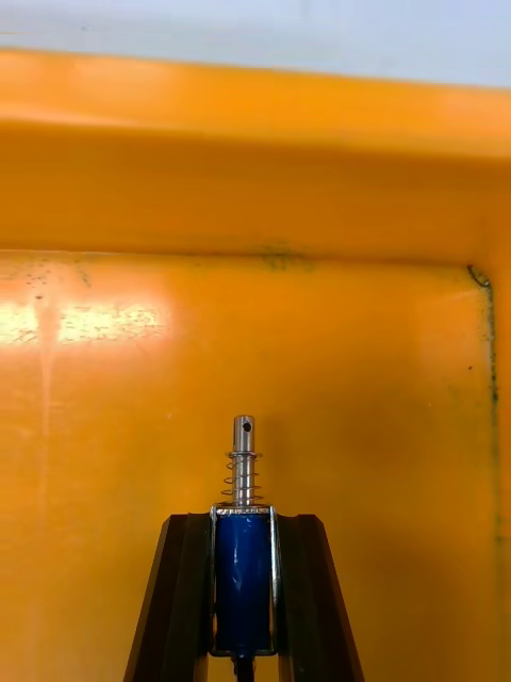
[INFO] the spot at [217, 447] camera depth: 135 millimetres.
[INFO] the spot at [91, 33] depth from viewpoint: 149 millimetres.
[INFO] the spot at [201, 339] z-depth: 138 millimetres.
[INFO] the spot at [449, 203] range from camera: 104 millimetres.
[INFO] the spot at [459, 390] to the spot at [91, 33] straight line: 183 millimetres.
